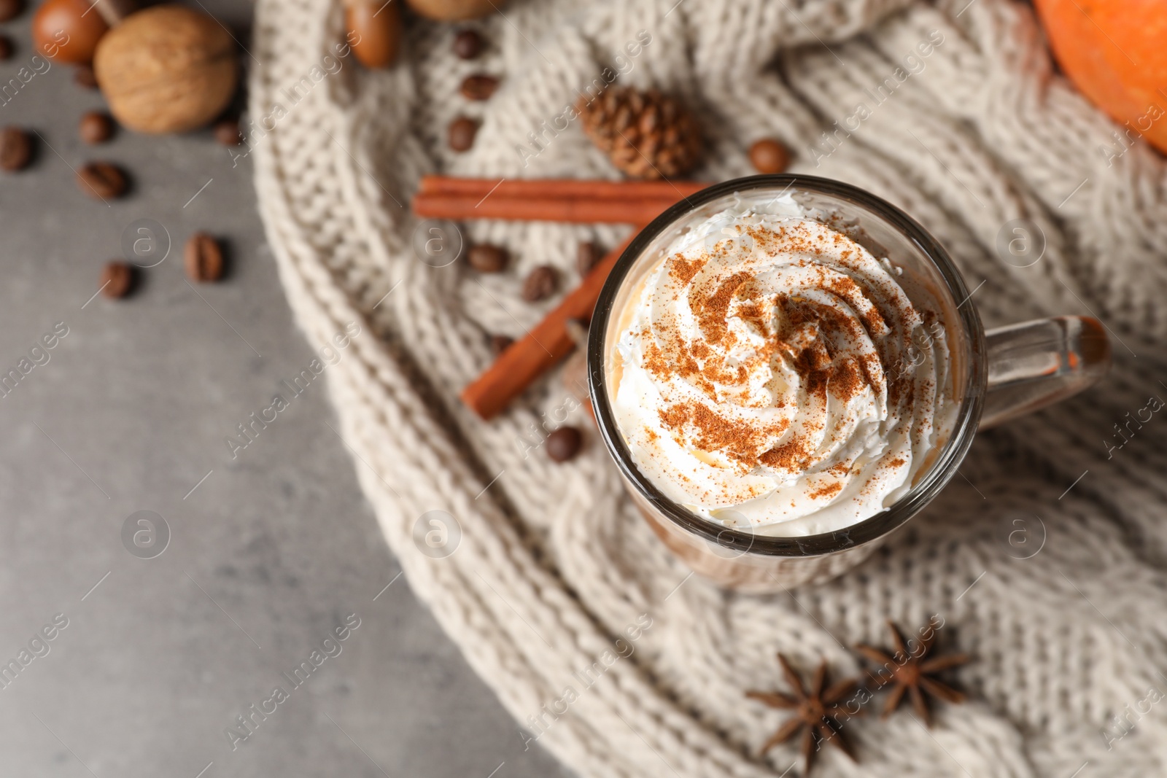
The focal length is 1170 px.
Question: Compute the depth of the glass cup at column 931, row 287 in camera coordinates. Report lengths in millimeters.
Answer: 242

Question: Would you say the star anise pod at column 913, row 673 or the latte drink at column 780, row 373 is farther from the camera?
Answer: star anise pod

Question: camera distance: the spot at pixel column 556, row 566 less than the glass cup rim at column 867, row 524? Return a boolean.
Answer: false

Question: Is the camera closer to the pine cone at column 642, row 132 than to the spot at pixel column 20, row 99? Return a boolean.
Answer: true

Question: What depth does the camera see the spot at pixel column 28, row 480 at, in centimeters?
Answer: 35.8

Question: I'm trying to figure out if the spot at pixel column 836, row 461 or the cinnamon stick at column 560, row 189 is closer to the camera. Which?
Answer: spot at pixel column 836, row 461

